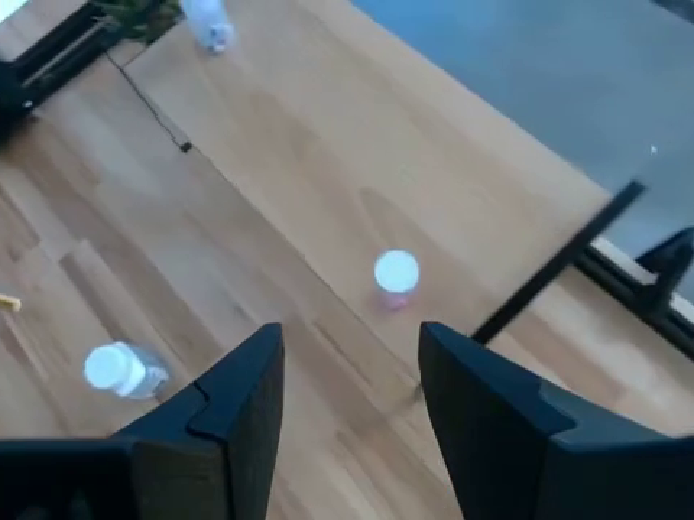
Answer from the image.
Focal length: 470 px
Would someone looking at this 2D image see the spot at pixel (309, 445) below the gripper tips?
yes
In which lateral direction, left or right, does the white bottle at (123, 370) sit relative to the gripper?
left
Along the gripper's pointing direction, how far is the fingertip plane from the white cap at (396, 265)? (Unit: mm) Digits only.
173
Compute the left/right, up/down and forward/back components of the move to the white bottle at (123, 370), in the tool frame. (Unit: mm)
left 186, then down 187, then forward 268
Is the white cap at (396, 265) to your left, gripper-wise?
no
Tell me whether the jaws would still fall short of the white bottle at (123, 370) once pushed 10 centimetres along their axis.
yes
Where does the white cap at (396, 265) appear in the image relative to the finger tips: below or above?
above
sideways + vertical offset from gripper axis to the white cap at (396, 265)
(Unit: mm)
right 39, then down 47
